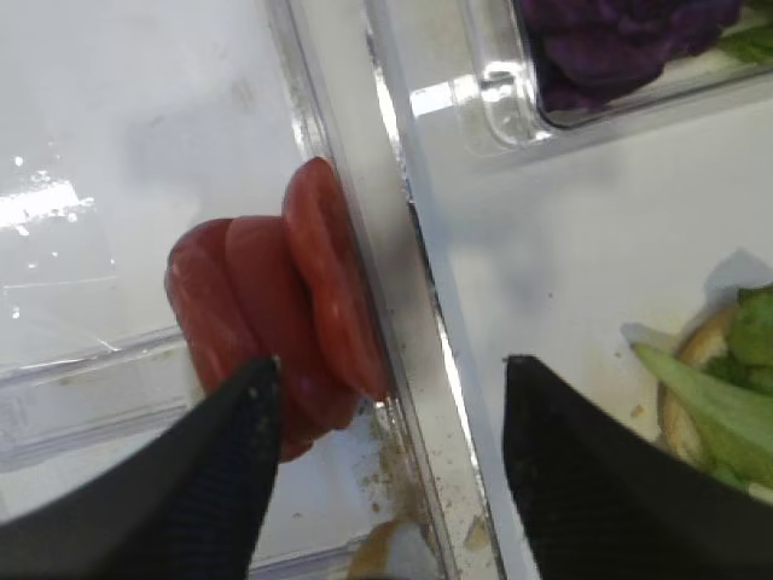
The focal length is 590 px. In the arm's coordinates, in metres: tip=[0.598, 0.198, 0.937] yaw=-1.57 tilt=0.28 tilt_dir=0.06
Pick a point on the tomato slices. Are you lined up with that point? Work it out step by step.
Tomato slices: pixel (284, 319)
Spot straight below the gripper: (392, 307)
Gap right in the image ≈ -0.031 m
Gap up in the image ≈ 0.007 m (measured in the arm's xy plane; from this camera angle, the point appears below the landing spot)
Image right, in the arm's axes = (cos(yaw), sin(yaw)) = (cos(-1.57), sin(-1.57)) = (0.001, -1.000)
Image up, in the arm's axes = (-sin(yaw), cos(yaw)) = (1.000, 0.001)
Move = gap right * image right + gap up * image up = -0.031 * (0.001, -1.000) + 0.007 * (1.000, 0.001) = (0.007, 0.031) m
Target = tip + move = (0.598, 0.198) + (0.007, 0.031) = (0.605, 0.229) m
Length of the move = sqrt(0.007^2 + 0.031^2) = 0.032 m
Lined up (within 0.02 m)? 0.032 >= 0.02, so no
